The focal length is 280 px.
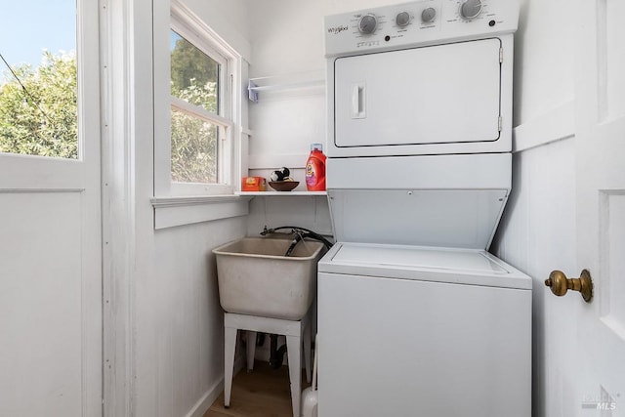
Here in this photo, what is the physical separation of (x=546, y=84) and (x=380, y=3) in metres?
1.39

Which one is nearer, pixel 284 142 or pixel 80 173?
pixel 80 173

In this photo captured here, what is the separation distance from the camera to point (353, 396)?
1209 mm

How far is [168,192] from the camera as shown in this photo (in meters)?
1.41

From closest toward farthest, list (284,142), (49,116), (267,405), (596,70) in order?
(596,70) → (49,116) → (267,405) → (284,142)

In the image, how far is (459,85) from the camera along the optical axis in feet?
4.17

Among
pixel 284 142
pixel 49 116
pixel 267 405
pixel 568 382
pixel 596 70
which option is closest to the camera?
pixel 596 70

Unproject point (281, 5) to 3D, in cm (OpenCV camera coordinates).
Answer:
(-24, -157, 214)

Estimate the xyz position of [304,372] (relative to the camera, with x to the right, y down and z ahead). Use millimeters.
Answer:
(-61, 1202, 2021)

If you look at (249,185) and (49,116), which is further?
(249,185)

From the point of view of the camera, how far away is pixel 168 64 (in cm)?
141

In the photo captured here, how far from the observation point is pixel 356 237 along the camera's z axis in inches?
65.0

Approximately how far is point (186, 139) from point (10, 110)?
2.71 feet

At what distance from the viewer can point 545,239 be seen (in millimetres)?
997

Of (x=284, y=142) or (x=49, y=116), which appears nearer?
(x=49, y=116)

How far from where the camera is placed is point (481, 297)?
3.49 feet

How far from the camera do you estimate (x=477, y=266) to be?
120 cm

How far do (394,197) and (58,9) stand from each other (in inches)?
63.3

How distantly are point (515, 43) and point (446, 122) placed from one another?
0.50 meters

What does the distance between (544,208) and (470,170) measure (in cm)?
34

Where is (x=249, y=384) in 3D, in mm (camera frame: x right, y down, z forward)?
(-446, 1244, 1952)

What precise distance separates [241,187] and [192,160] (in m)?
0.41

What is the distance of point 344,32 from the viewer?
4.52 feet
